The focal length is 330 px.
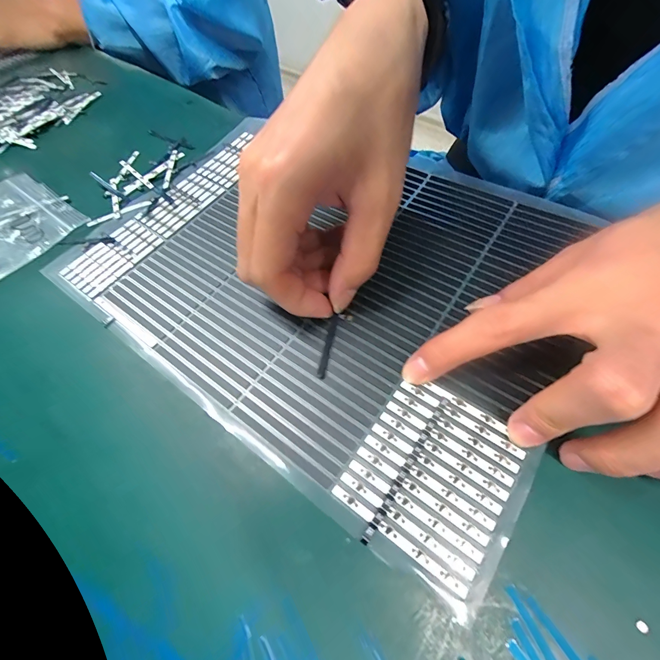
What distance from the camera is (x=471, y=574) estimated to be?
0.124 metres

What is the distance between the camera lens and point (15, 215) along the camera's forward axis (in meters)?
0.262

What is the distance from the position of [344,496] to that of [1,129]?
45.9 cm

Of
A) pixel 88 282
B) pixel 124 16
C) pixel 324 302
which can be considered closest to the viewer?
pixel 324 302

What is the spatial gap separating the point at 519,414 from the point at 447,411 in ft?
0.098

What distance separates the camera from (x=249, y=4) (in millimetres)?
439

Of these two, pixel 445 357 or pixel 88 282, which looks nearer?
pixel 445 357

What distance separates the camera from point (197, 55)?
1.465 feet

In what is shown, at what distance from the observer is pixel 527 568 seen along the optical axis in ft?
0.412

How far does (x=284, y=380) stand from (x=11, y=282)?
202mm

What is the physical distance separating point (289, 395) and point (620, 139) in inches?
8.85

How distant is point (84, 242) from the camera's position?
0.786 feet

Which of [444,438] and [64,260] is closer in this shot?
[444,438]

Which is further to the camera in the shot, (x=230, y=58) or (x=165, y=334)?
(x=230, y=58)

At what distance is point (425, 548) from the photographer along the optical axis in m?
0.130

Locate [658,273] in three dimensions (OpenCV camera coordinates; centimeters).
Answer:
(12.8, -2.2, 12.9)

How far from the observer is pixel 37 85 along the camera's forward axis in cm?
38.6

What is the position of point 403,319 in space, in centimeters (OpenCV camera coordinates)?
(4.2, -0.6, 18.8)

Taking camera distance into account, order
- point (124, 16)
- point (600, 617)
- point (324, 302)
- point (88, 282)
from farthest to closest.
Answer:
point (124, 16), point (88, 282), point (324, 302), point (600, 617)

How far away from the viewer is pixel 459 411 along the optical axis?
0.513 feet

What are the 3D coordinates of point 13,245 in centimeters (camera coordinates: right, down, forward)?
(-23.4, -6.2, 24.4)

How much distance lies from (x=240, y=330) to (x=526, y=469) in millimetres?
158

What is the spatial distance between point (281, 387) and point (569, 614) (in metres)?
0.143
